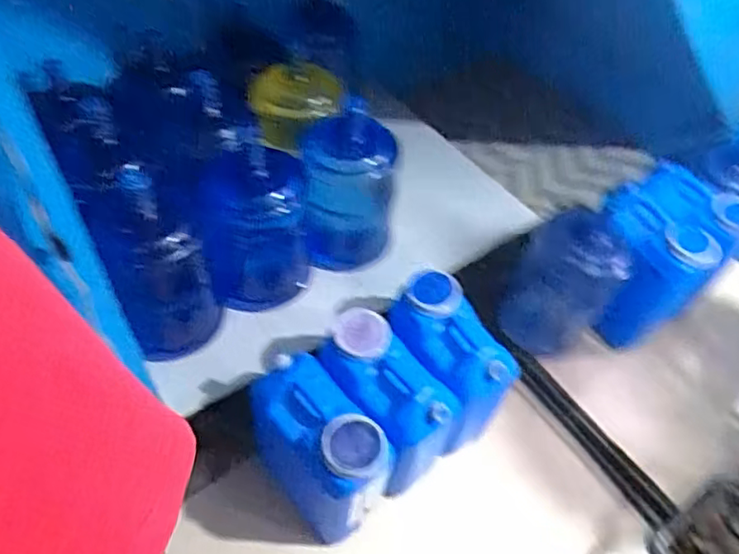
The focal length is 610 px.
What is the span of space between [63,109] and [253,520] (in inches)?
40.65

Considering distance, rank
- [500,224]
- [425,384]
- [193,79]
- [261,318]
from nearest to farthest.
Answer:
[425,384] → [193,79] → [261,318] → [500,224]

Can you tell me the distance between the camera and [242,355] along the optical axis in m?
1.512

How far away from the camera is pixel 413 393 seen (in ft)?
4.129

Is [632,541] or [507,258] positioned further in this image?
[507,258]

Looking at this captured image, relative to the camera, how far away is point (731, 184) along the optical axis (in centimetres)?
153.8

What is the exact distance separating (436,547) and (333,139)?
1.079 meters

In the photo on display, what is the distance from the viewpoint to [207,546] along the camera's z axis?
1625 millimetres

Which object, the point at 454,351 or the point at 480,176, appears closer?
the point at 454,351

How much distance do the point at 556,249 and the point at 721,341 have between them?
767 mm

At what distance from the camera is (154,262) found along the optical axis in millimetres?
1291

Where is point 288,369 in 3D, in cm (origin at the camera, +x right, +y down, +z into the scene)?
(-16.3, 18.5, 123.2)

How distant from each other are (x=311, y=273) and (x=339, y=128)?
1.276 feet

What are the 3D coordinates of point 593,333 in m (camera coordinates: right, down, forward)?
(0.646, 0.164, 1.773)

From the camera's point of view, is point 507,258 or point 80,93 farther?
point 507,258

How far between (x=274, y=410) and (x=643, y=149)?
1.603 metres

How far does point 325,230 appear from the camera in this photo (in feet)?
5.125

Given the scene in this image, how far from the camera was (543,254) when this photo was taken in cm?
155.9

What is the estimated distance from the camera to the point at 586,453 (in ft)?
4.922

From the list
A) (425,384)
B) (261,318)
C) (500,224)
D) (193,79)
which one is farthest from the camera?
(500,224)

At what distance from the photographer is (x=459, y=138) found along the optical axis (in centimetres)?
228.5

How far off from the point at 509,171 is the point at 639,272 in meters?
0.782

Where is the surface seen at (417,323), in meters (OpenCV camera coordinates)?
(0.108, 0.107, 1.400)
